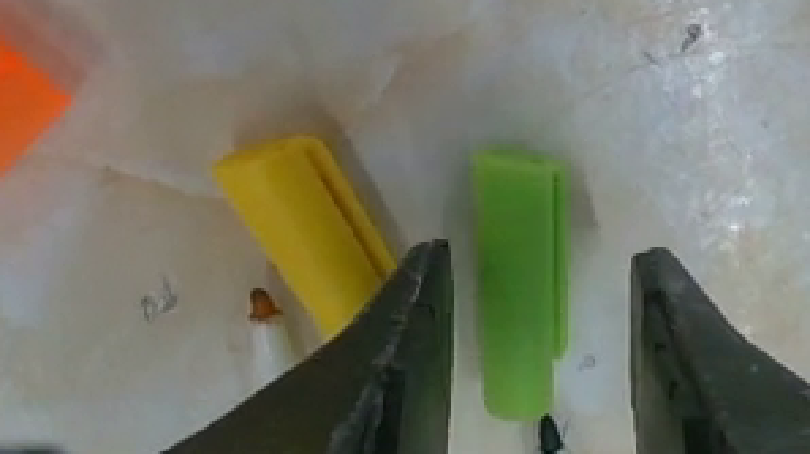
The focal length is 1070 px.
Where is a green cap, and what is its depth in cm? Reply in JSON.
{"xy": [517, 186], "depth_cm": 15.1}
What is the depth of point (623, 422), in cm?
17.5
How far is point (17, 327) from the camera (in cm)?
15.2
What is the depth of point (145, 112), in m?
0.147
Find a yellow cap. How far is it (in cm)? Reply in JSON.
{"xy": [289, 191], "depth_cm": 14.4}
